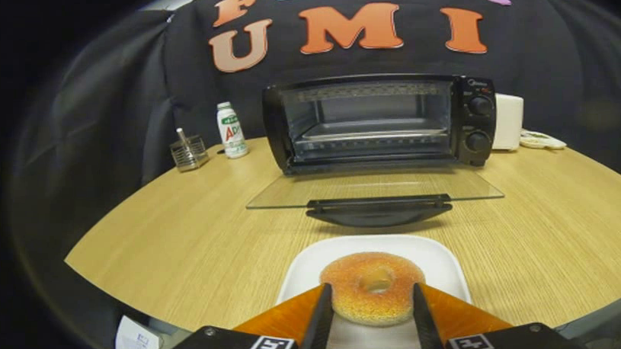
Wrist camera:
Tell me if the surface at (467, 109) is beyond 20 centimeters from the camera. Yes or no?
yes

